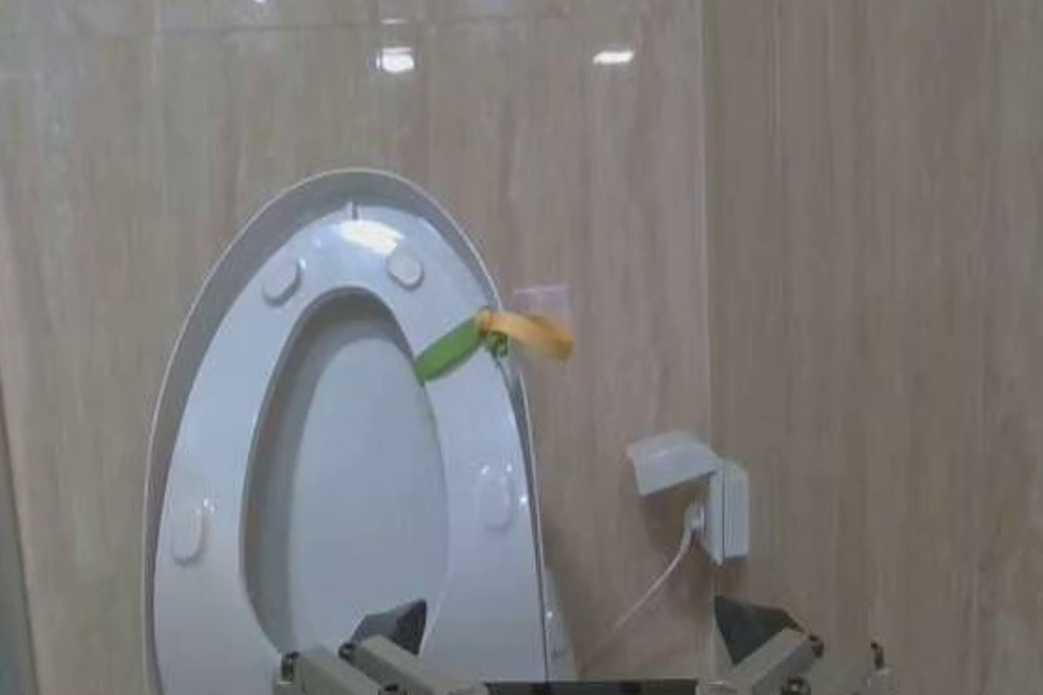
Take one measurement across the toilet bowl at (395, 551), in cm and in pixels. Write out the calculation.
True size: about 38.9 cm
Endpoints: (146, 503), (551, 582)
Size in the image = sqrt((551 - 146)^2 + (582 - 503)^2) = 413 px
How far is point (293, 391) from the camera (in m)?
0.620
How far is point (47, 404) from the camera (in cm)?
87.0
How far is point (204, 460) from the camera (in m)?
0.578
